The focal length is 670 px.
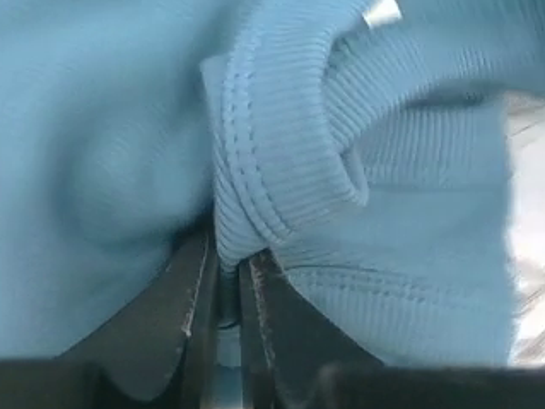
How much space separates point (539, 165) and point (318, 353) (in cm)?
13.2

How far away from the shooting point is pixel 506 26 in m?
0.166

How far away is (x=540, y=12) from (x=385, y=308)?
0.084m

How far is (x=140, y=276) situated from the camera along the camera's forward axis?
0.144 m

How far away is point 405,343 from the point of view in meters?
0.154

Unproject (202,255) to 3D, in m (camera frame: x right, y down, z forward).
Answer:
(-0.013, 0.009, 0.124)

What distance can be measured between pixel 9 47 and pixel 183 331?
0.072 meters

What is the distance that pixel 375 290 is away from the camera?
0.152 metres

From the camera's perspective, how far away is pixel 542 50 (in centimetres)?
17.5

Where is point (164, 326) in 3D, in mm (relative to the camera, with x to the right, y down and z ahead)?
(-15, 16, 91)

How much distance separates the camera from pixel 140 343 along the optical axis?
0.279 ft

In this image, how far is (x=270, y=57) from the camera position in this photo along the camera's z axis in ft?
0.390

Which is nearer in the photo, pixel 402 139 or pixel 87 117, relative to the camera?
pixel 87 117

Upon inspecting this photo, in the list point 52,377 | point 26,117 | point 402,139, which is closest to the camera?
point 52,377

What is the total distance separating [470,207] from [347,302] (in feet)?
0.169

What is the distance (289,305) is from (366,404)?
6.2 cm

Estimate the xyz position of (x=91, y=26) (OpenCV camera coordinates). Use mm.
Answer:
(-35, -35, 127)

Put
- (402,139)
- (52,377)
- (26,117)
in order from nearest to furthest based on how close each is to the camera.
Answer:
(52,377), (26,117), (402,139)

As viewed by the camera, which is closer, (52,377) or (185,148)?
(52,377)

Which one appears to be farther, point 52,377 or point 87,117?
point 87,117

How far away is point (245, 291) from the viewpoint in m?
0.111

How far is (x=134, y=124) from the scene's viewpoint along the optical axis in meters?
0.131
